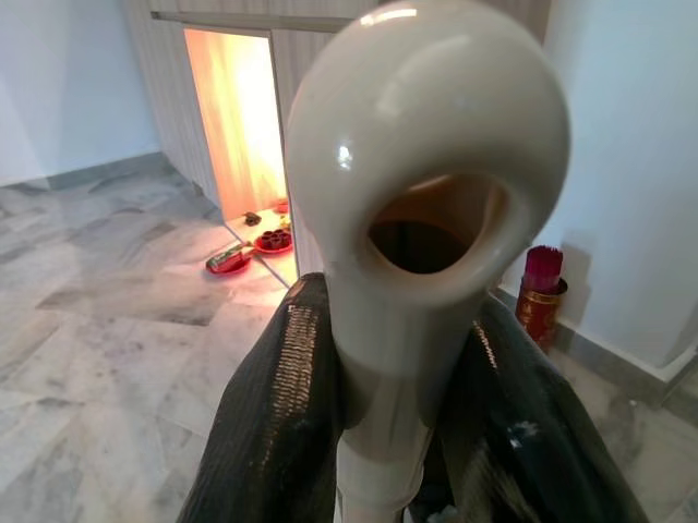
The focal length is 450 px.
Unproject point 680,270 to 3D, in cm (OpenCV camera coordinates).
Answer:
(61.9, 1.9, 83.9)

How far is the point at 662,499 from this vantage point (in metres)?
0.806

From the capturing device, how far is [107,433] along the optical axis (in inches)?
37.81

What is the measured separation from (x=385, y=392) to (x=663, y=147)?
95.9 cm

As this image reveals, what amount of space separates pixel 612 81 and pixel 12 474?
142.2 centimetres

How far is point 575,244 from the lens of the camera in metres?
1.000

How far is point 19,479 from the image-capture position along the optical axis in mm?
885

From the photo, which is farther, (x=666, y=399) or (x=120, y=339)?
(x=120, y=339)

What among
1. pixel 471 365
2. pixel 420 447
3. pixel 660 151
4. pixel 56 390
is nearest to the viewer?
pixel 471 365

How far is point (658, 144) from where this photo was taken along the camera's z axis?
815 millimetres

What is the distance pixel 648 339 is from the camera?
0.929 m

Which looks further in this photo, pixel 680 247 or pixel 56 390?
pixel 56 390

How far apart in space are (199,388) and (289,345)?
1.088 m

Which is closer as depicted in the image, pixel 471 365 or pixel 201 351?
pixel 471 365

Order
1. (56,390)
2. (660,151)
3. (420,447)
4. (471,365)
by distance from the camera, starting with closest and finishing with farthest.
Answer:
(471,365) < (420,447) < (660,151) < (56,390)

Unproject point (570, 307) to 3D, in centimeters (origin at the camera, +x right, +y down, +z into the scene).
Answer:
(52.1, 11.3, 106.2)

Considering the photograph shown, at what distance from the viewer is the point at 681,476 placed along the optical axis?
0.837 m

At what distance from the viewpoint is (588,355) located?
3.434ft

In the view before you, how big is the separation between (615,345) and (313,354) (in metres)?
1.119

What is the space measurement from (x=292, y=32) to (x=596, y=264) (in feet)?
2.656

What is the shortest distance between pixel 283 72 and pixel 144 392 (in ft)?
2.643

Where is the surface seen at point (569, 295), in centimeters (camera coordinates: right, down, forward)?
(51.5, 8.3, 105.4)

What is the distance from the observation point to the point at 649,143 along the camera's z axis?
82.5 centimetres
